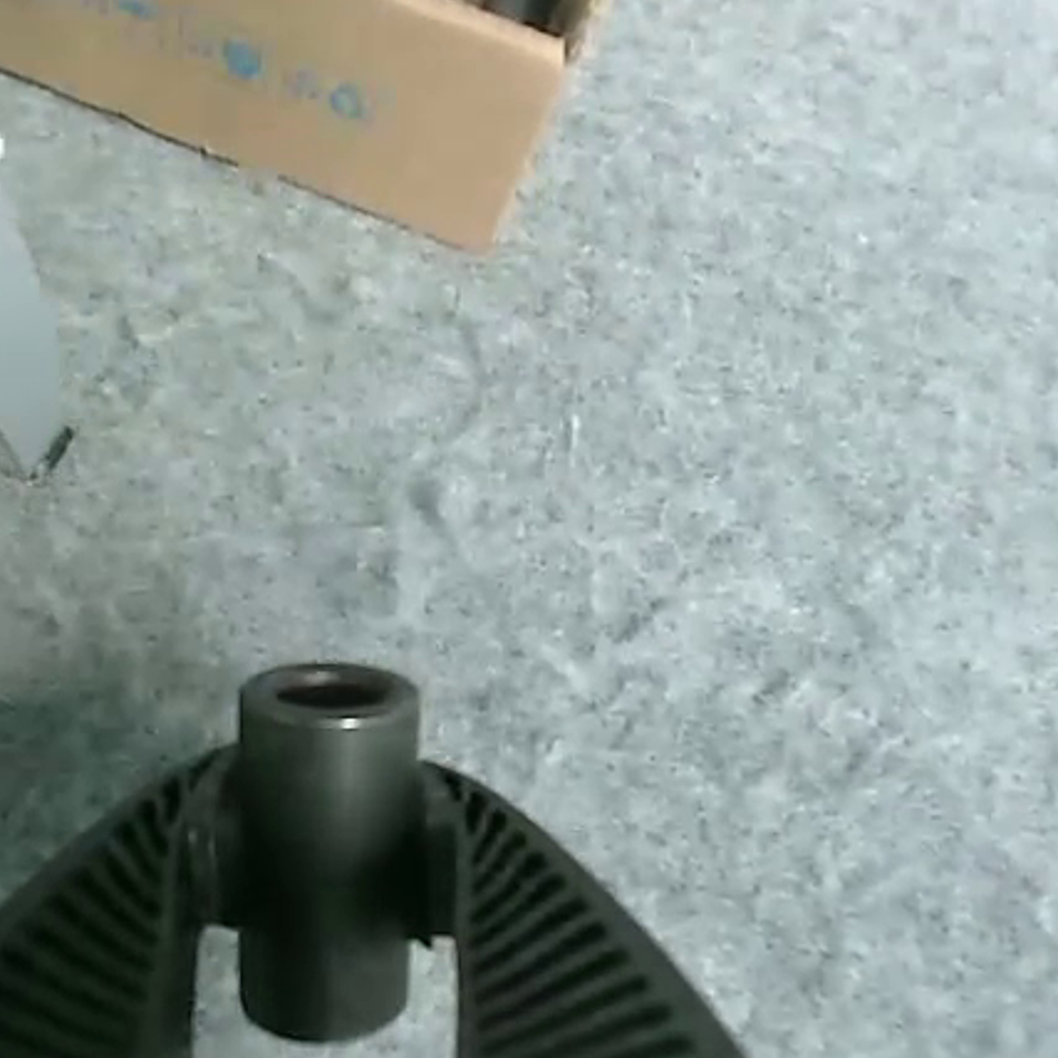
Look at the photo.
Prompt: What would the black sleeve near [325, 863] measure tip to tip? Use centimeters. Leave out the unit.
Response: 3.9

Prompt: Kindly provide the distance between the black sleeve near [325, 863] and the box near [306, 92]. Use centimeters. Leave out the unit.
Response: 17.0

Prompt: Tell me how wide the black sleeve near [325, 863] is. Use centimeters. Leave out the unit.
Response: 1.9

